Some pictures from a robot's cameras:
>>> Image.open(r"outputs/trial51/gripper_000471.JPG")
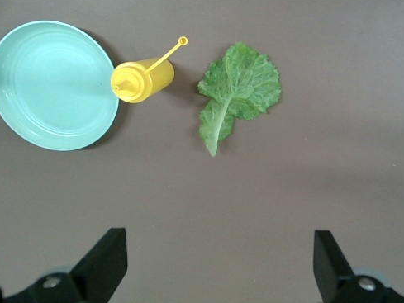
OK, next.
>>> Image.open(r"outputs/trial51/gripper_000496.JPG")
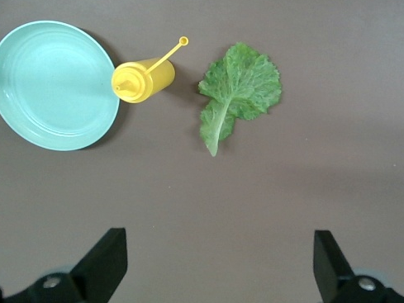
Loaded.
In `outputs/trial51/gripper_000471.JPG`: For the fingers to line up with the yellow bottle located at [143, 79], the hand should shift 99 millimetres left.
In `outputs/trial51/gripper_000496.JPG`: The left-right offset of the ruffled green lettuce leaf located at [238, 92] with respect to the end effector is 5 millimetres right.
